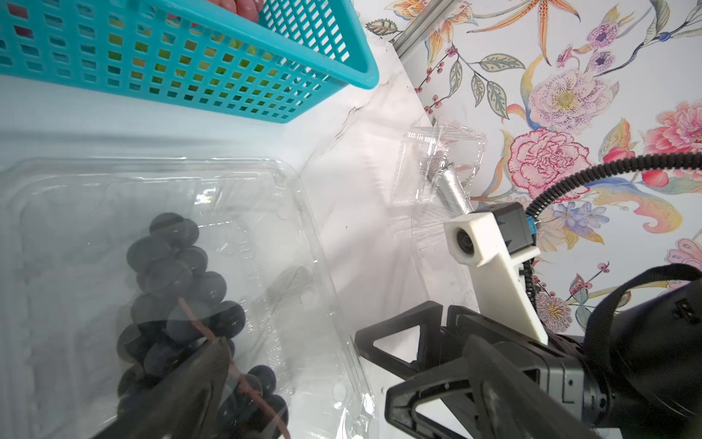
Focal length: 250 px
Query: What distance separates pixel <101, 39> from the camera?
Result: about 12.7 centimeters
Query: Is it pixel <84, 193> or pixel <158, 118> that's farther from the camera?
Result: pixel <158, 118>
Query: How far away from the viewer does pixel <171, 198> sit?
Result: about 17.3 centimeters
Query: Compute the depth of pixel <610, 109> in camera coordinates.
Result: about 44.5 centimeters
Query: which is deeper pixel <410, 391> or pixel <537, 184>
Result: pixel <537, 184>
